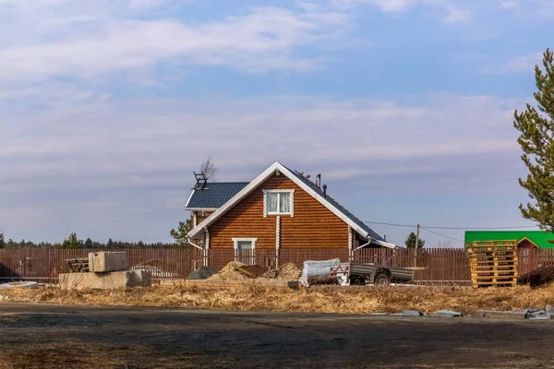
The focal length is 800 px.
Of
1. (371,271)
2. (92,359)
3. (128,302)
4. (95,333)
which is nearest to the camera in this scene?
(92,359)

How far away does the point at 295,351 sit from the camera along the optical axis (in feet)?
40.2

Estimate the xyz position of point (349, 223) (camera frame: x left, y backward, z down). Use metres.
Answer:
(-4.00, -44.25, 2.16)

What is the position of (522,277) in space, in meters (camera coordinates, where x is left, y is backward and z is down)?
(-11.14, -36.47, 4.22)

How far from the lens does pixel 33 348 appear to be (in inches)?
458

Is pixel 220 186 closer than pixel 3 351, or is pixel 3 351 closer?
pixel 3 351

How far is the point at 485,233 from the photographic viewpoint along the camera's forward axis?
7269 cm

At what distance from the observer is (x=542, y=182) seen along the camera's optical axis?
31516 mm

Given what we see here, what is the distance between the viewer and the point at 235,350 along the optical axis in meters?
12.3

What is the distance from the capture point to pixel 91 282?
3059 centimetres

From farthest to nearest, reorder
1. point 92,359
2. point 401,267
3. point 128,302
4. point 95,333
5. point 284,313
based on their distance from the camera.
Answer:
point 401,267 > point 128,302 > point 284,313 > point 95,333 > point 92,359

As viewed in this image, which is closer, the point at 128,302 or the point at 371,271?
the point at 128,302

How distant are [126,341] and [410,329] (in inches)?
230

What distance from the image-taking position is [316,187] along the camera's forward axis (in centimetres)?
5094

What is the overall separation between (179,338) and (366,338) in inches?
130

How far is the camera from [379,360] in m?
11.2

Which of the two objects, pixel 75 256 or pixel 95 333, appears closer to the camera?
pixel 95 333

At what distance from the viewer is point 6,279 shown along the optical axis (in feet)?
160

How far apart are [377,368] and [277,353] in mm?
2014

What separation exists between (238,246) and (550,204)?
20100 millimetres

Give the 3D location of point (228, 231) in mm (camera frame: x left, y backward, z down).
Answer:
(2827, -46812, 2719)

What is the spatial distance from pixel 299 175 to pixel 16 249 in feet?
60.4

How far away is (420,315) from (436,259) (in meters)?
22.0
